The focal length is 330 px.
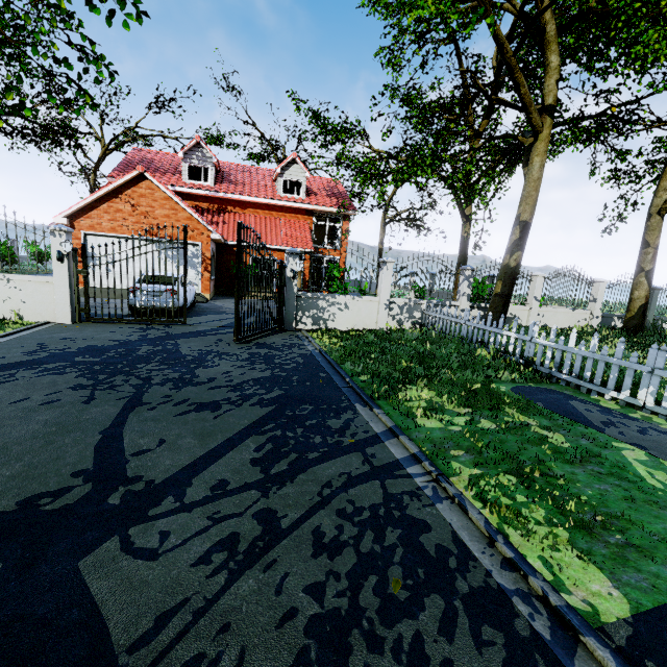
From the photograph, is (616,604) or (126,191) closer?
(616,604)

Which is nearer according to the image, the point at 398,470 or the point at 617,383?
the point at 398,470

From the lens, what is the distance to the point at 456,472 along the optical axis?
11.7 feet

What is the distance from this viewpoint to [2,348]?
6.55m

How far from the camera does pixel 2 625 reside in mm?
1766

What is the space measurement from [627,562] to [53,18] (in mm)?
8883

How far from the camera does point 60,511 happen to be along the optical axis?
2570 mm

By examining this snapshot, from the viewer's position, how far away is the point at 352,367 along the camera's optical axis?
710cm

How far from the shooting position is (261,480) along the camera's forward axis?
124 inches

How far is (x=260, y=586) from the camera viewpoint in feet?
6.91

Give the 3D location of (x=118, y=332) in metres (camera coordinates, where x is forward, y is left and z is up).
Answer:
(8.58, 5.54, 0.01)

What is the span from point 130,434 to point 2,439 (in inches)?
46.8

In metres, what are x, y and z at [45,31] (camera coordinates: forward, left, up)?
(7.97, 6.89, 7.21)

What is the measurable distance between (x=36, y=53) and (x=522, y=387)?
9.53 metres

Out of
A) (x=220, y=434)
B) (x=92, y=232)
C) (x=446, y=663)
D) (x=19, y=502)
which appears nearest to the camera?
(x=446, y=663)

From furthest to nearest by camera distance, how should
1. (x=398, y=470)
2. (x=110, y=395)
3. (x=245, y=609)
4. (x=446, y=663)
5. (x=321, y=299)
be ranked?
(x=321, y=299)
(x=110, y=395)
(x=398, y=470)
(x=245, y=609)
(x=446, y=663)

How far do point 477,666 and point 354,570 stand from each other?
32.0 inches

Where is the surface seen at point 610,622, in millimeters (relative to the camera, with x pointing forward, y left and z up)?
(2057, -1706, -1783)

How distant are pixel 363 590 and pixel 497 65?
71.2 ft

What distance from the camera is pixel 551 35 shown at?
34.8 feet

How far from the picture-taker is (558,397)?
6.10 metres

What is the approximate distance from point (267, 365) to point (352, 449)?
11.3 feet

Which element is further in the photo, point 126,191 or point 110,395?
point 126,191
